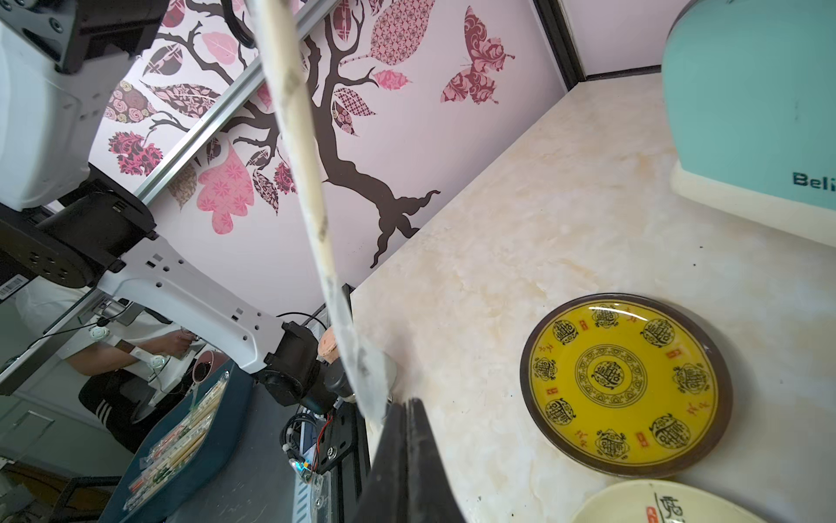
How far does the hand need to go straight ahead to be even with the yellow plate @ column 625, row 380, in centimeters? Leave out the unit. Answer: 11.9
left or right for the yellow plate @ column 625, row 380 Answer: right
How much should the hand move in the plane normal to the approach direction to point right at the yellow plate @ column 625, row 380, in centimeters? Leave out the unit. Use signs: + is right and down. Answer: 18.7, 11.8
